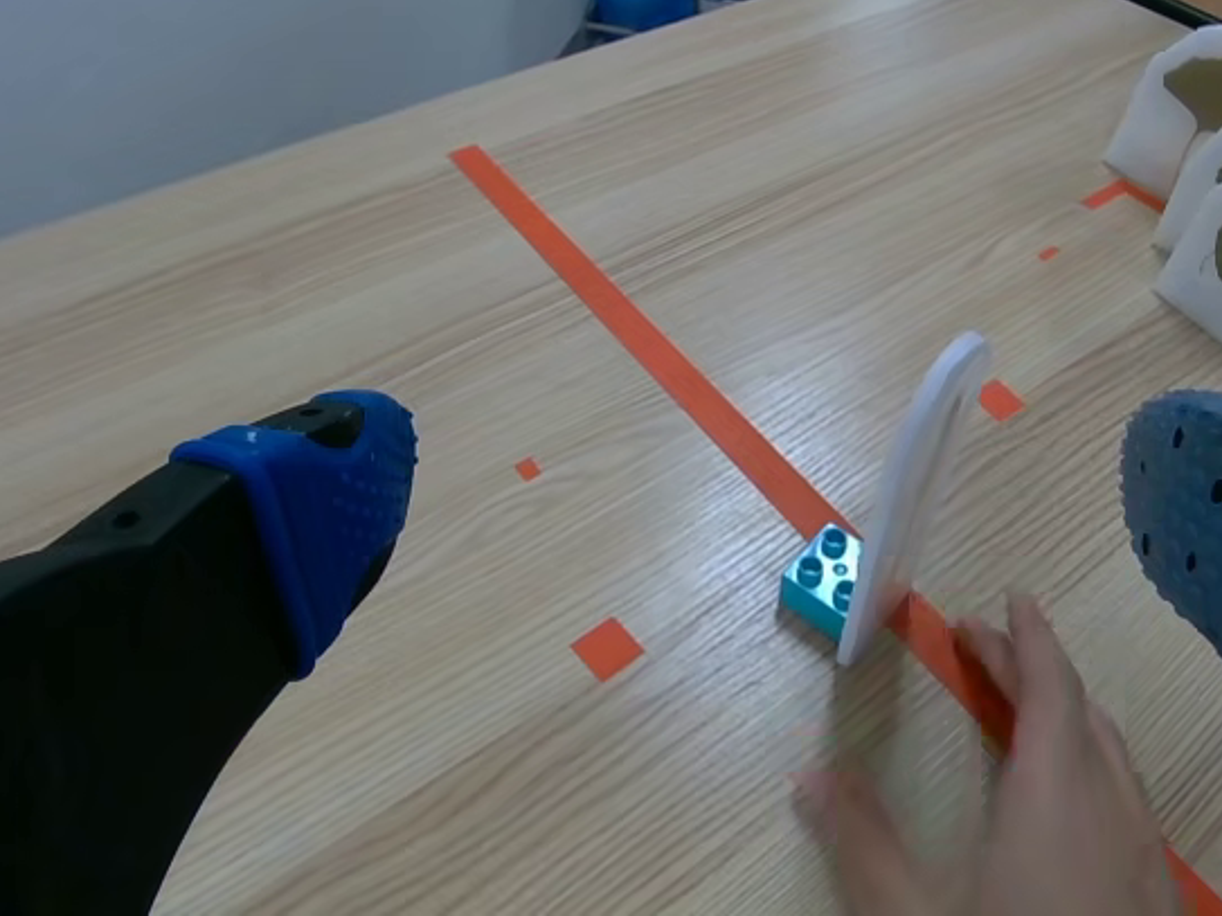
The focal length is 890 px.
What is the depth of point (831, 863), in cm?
28.4
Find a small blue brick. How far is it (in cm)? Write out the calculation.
Position in the image: (815, 590)
Edge pixels: (803, 617), (856, 539)
Apparent size = √((856 − 803)² + (617 − 539)²) = 94 px
Actual size ≈ 3.7 cm
Distance from the camera = focal length × actual size / apparent size = 890 × 3.7 / 94 = 35.0 cm
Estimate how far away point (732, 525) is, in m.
0.365
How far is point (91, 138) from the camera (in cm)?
83.0
